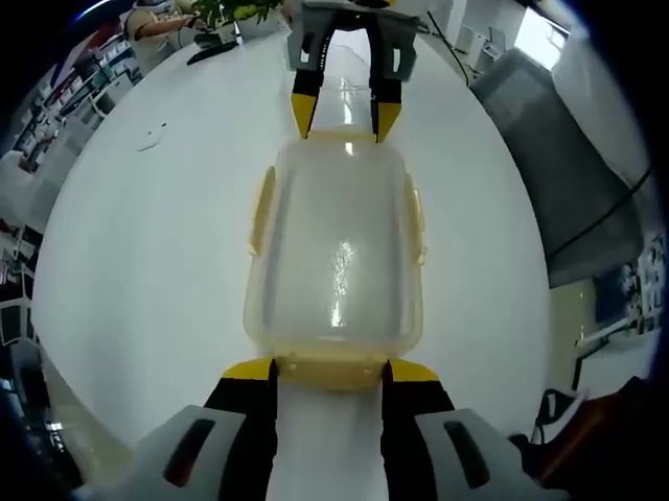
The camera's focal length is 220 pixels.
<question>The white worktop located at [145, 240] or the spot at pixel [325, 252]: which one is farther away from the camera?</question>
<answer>white worktop located at [145, 240]</answer>
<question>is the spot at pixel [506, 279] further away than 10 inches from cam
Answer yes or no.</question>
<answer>No.</answer>
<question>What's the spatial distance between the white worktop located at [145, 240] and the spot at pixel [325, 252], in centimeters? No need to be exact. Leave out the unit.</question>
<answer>21</answer>
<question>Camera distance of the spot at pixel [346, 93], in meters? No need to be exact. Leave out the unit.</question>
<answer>0.25</answer>
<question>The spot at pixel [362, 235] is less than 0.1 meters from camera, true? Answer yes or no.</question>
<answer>No.</answer>
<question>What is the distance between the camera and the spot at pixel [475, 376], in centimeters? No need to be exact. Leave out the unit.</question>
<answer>15</answer>
